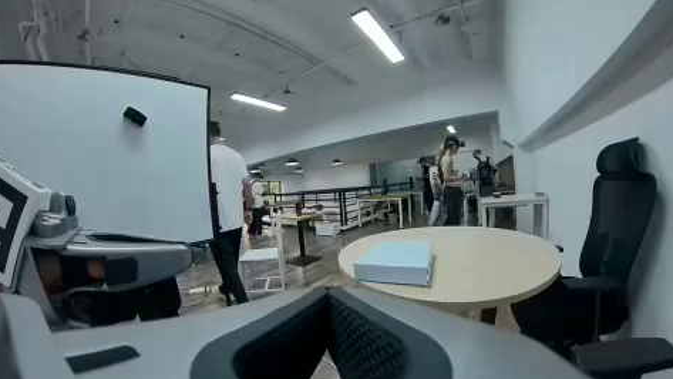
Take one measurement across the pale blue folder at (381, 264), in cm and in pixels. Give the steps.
True size ≈ 24.8 cm
Edge pixels: (354, 264), (431, 264)
Size in pixels = 431 − 354 = 77 px
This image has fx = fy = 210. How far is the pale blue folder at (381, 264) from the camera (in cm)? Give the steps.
Distance from the camera = focal length × true size ÷ size in pixels = 210 × 24.8 ÷ 77 = 67.6 cm
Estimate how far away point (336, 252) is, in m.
3.43
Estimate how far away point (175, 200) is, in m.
0.98
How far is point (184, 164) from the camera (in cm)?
101.7
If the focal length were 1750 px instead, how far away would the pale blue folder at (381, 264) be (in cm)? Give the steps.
Distance from the camera = focal length × true size ÷ size in pixels = 1750 × 24.8 ÷ 77 = 563.6 cm
